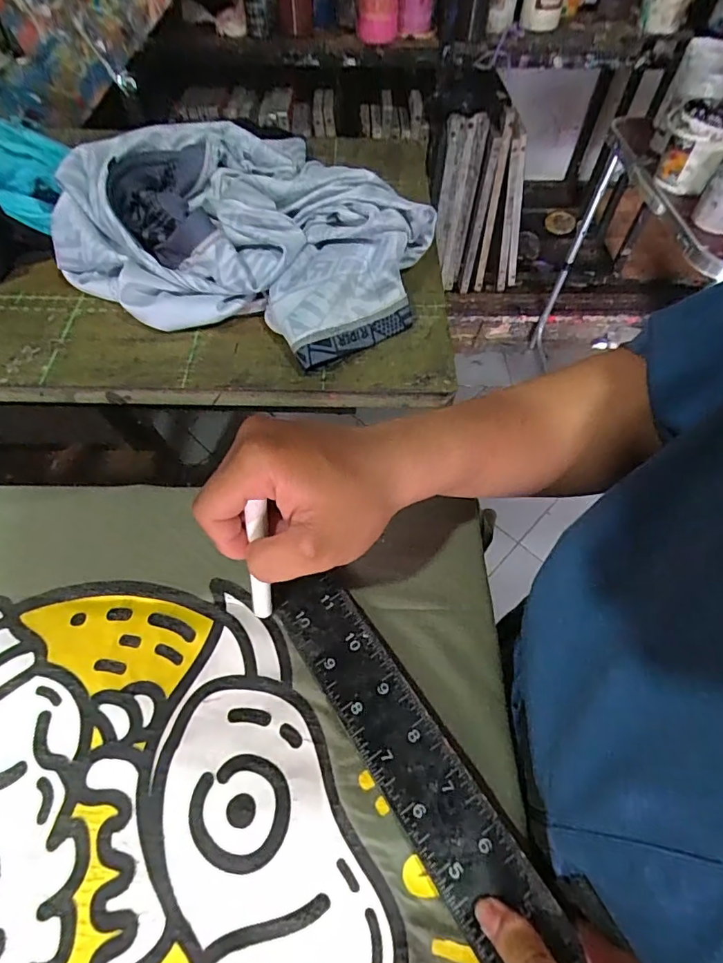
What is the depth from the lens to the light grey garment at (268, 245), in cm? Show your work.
Edge pixels: (57, 168), (415, 265)
Physical size parallel to the image plane ≈ 30.2 cm
Apparent size = √((415 - 57)² + (265 - 168)²) = 371 px
Focal length ≈ 500 px
Distance = focal length · physical size / apparent size = 500 · 30.2 / 371 = 40.7 cm
